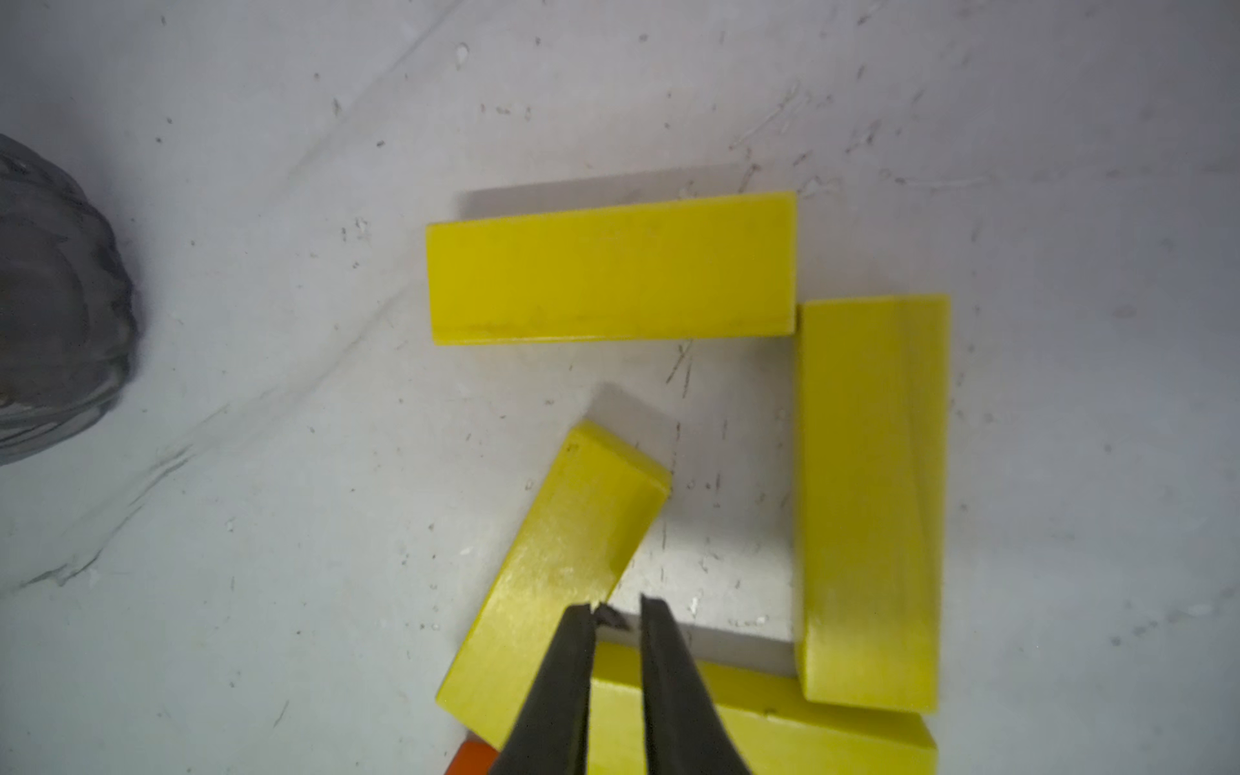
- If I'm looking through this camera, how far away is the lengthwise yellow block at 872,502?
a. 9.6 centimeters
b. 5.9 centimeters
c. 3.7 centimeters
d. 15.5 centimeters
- a
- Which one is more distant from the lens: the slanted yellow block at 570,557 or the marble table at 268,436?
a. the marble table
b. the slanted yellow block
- a
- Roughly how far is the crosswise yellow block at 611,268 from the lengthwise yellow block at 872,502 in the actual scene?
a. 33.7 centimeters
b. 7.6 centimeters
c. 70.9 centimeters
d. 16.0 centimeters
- b
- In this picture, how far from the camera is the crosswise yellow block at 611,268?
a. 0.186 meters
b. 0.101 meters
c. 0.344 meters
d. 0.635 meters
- b
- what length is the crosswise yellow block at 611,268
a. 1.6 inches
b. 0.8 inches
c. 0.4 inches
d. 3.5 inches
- d
